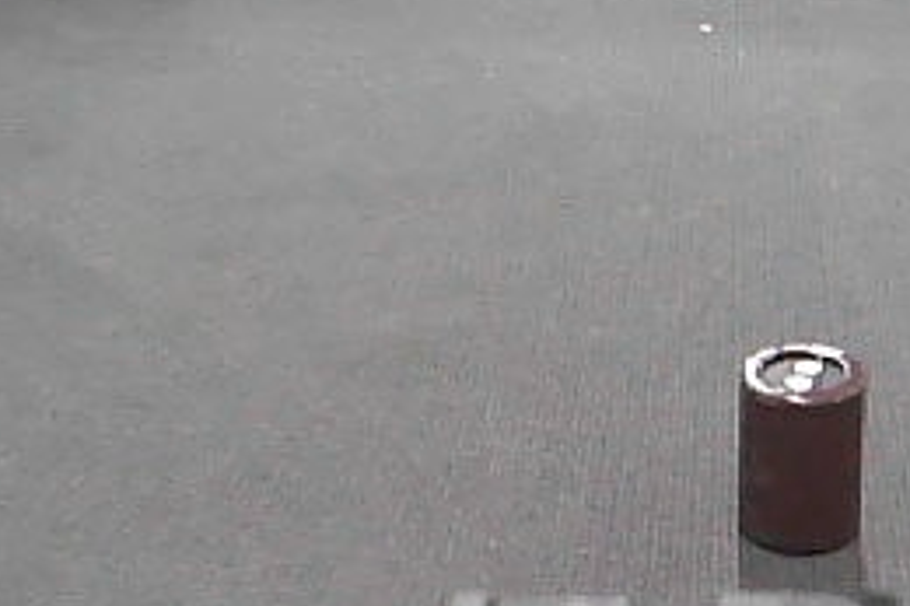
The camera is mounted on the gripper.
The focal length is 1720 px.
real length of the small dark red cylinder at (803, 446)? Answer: 1.9 in
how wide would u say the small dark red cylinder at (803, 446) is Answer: 1.1 in
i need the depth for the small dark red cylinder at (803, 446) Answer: 15.3 in
